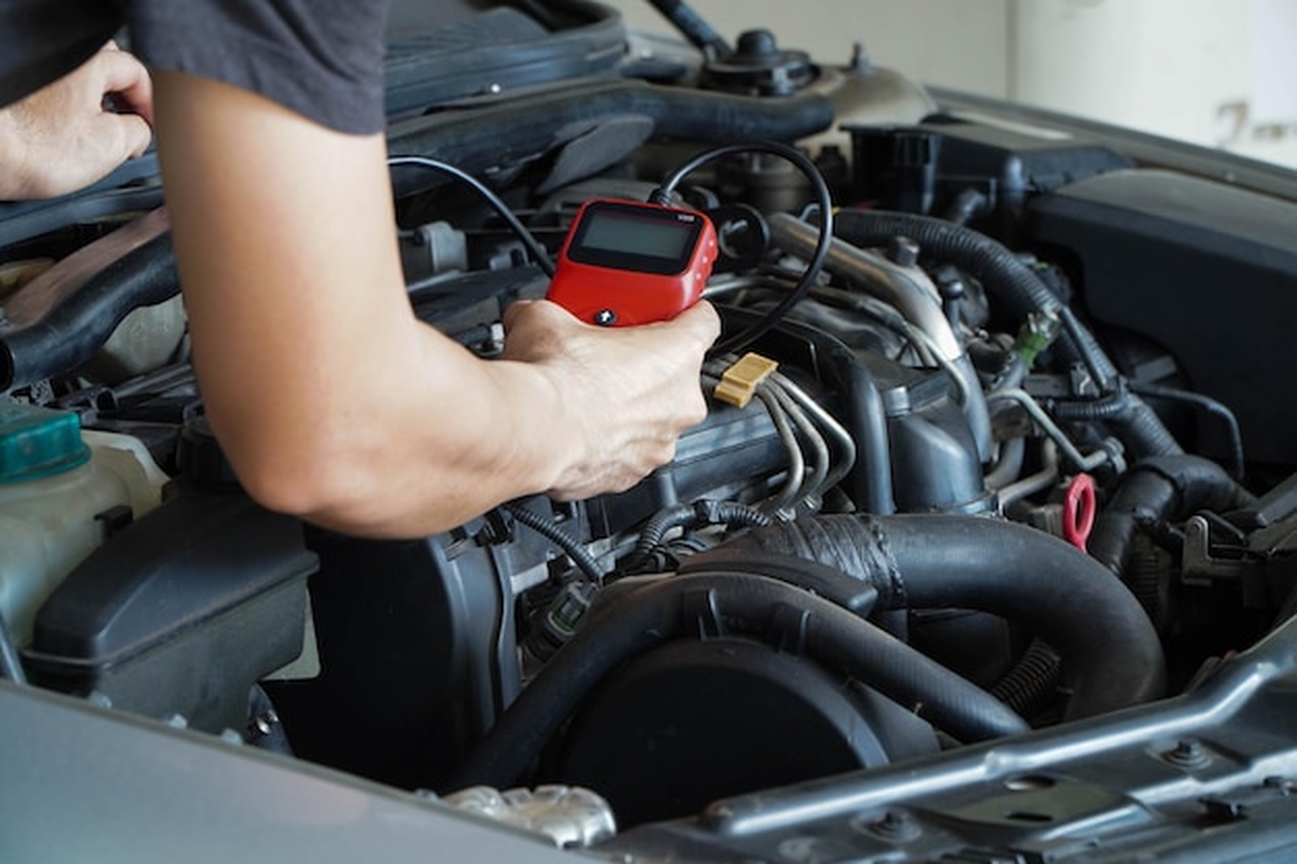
Operator: Tell me how long the red plastic clip is, end to end. [centimetres]
Robot: About 5 centimetres, I think.
Operator: Do you know how wide the black rubber hose seen at (746, 618) is in centimetres?
Robot: The black rubber hose seen at (746, 618): about 3 centimetres.
Operator: gripper aperture needed for the red plastic clip in centimetres?
Robot: 2 centimetres
Operator: Teleop here, how wide is the black plastic cover seen at (181, 612) so I can set the jaws in centimetres?
Robot: roughly 17 centimetres
Operator: What's the actual width across the red diagnostic scanner in centimetres?
Robot: roughly 8 centimetres
Operator: Guess how far the red plastic clip is from the lens. [centimetres]
Robot: Around 199 centimetres.
